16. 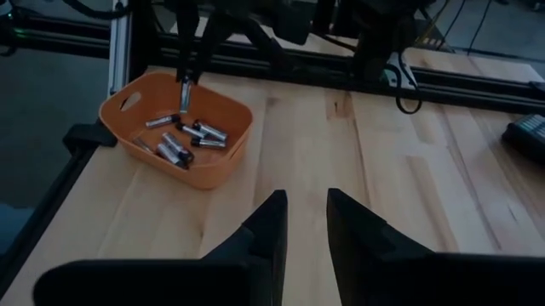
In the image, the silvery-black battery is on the left.
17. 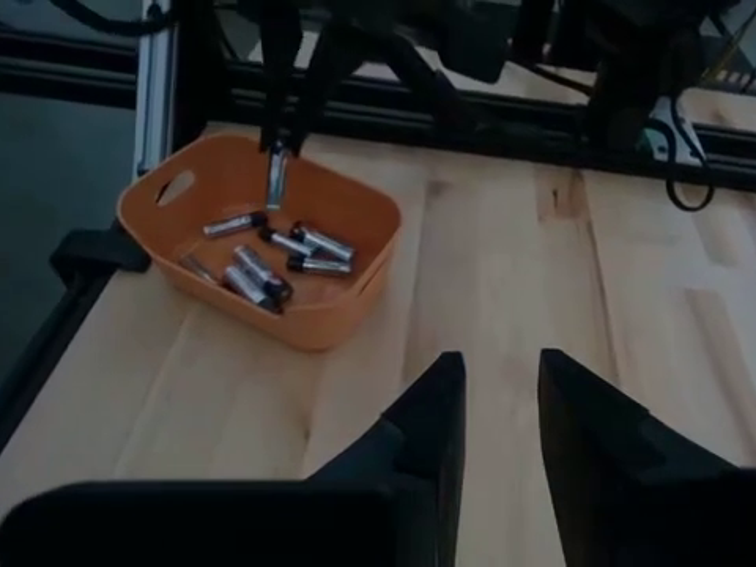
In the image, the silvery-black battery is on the left.
